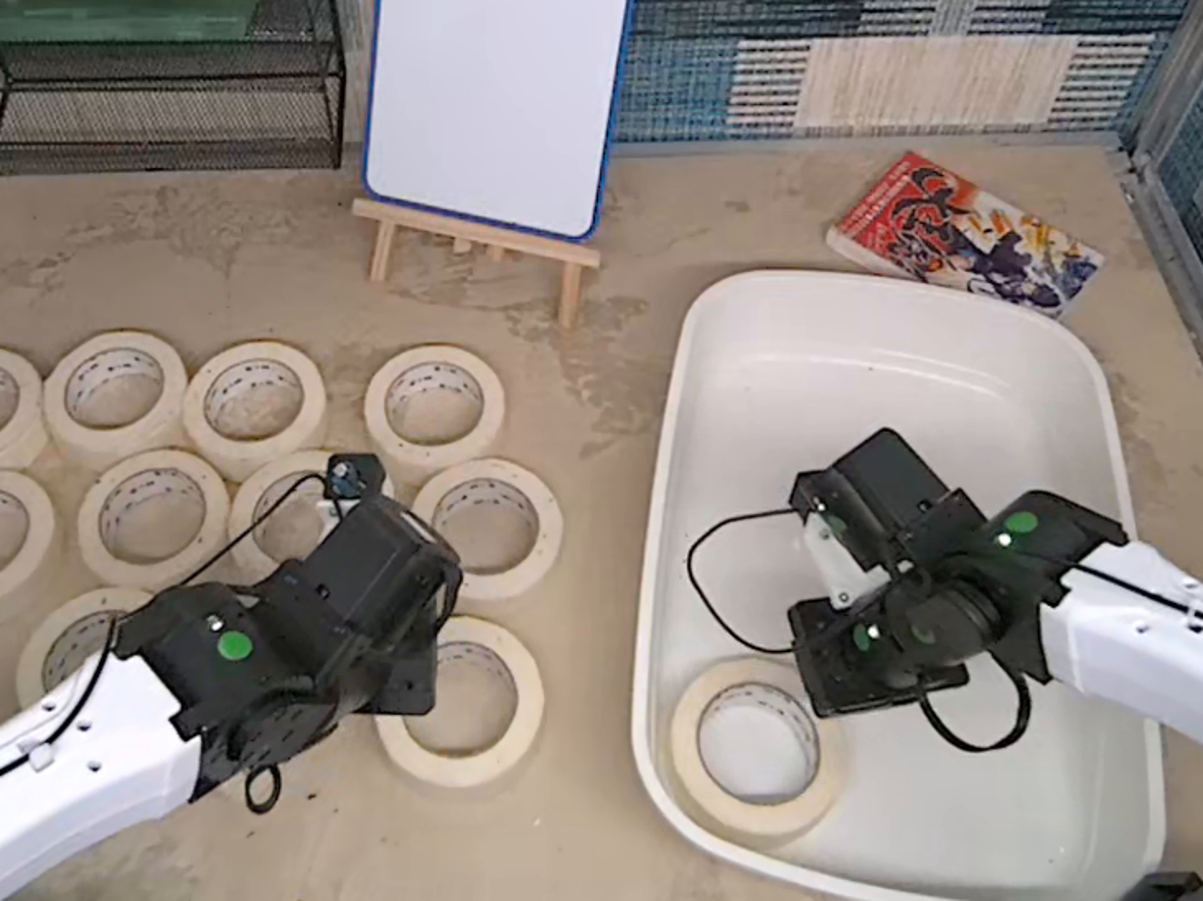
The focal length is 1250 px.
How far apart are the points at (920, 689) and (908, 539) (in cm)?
14.5
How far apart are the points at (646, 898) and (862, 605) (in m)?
0.25
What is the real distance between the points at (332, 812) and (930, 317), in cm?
58.1
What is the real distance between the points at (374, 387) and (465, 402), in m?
0.08
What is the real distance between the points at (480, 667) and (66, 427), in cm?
38.4
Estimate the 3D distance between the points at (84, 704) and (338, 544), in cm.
14.3
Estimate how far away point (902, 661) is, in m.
0.71
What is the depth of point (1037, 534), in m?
0.61
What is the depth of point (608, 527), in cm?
94.9
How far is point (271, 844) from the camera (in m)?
0.83
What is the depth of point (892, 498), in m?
0.68
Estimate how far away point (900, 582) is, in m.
0.70
